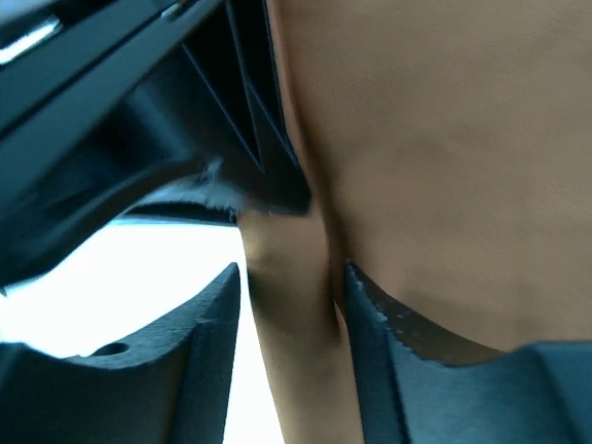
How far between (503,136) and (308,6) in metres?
0.084

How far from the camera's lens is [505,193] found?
0.133 m

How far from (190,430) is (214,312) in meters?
0.029

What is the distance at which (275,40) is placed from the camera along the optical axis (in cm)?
15.1

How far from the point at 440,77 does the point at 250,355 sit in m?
0.139

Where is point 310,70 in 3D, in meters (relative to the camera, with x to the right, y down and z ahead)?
(0.006, -0.057, 0.150)

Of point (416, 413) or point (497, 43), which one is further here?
point (497, 43)

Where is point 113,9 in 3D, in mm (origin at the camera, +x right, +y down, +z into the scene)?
(-28, -32, 60)

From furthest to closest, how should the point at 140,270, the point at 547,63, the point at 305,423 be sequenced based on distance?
the point at 140,270
the point at 305,423
the point at 547,63

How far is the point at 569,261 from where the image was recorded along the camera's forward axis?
128 millimetres

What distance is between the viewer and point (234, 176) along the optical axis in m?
0.099

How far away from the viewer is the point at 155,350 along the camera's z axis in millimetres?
74

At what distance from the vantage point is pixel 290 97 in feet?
0.503

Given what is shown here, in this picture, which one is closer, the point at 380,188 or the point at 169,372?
the point at 169,372

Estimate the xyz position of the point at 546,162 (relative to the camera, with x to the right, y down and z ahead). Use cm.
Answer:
(8.0, -1.9, 12.6)

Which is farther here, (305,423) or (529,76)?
(305,423)

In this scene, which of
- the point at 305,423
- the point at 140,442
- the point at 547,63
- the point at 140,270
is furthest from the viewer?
the point at 140,270

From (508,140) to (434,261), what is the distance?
0.047 m

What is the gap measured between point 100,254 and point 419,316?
0.570ft

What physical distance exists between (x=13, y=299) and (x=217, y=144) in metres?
0.223

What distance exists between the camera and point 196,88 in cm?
9.5

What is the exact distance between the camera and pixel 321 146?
0.153 m

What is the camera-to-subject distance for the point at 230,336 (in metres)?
0.126
